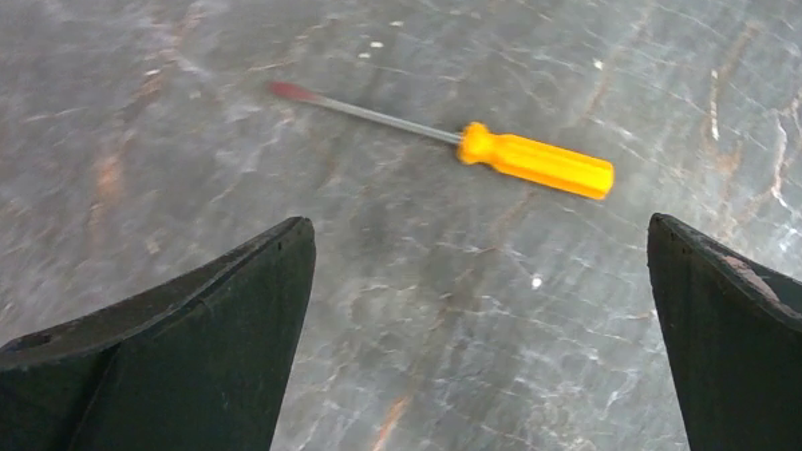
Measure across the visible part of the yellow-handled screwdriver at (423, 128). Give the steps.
True span ≈ 16.0 cm
Opposite edges: (271, 83), (611, 184)
Span in pixels = √((611 − 271)² + (184 − 83)²) = 355 px
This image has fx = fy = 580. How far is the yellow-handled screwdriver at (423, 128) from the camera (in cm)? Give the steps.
Distance = focal length × true span ÷ span in pixels = 580 × 16.0 ÷ 355 = 26.1 cm
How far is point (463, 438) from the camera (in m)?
0.265
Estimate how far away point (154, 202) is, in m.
0.260
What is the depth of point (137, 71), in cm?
26.1
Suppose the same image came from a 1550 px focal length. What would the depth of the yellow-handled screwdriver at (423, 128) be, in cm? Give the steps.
Distance = focal length × true span ÷ span in pixels = 1550 × 16.0 ÷ 355 = 69.9 cm
